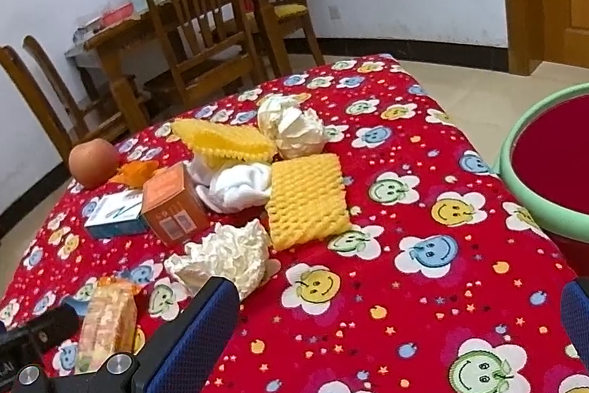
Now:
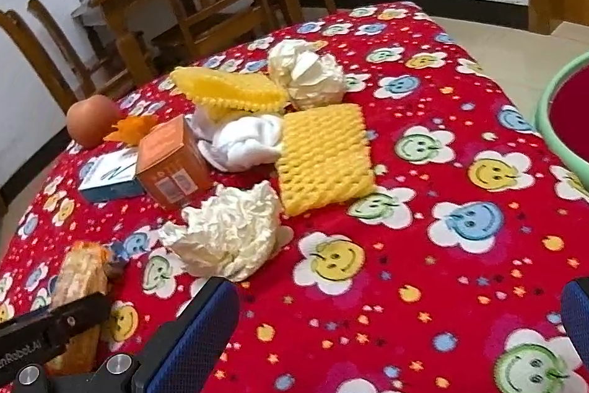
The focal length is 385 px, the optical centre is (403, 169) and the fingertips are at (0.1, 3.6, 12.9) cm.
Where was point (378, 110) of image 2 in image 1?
[354, 158]
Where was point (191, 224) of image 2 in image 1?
[194, 255]
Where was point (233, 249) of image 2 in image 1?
[230, 276]
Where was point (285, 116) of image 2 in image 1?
[273, 165]
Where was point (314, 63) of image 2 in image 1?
[298, 118]
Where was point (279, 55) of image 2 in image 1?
[267, 110]
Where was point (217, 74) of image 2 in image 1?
[212, 126]
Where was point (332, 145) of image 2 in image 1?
[314, 190]
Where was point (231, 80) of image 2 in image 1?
[226, 133]
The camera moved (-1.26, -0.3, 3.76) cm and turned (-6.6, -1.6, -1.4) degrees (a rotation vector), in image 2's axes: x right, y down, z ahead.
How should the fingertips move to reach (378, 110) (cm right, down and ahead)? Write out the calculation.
Same point in image 1: (354, 158)
Lens distortion: too large to triangulate
Estimated depth: about 29.2 cm
Right of the camera = (x - centre x) * depth / focal length = (378 - 403) * 29.2 / 385 = -1.9 cm
Down from the camera = (y - centre y) * depth / focal length = (110 - 169) * 29.2 / 385 = -4.5 cm
Offset = (right, down, depth) - fingertips = (-1.9, -4.5, 29.2) - (0.1, 3.6, 12.9) = (-2.0, -8.1, 16.3) cm
Between the fingers? no
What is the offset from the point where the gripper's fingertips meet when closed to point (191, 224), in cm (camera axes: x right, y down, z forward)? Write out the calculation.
Same point in image 1: (194, 255)
Lens distortion: too large to triangulate
Estimated depth: about 17.7 cm
Right of the camera: about -11.0 cm
Down from the camera: about 2.8 cm
Offset = (right, down, depth) - fingertips = (-11.0, 2.8, 17.7) - (0.1, 3.6, 12.9) = (-11.1, -0.8, 4.8) cm
Between the fingers? no
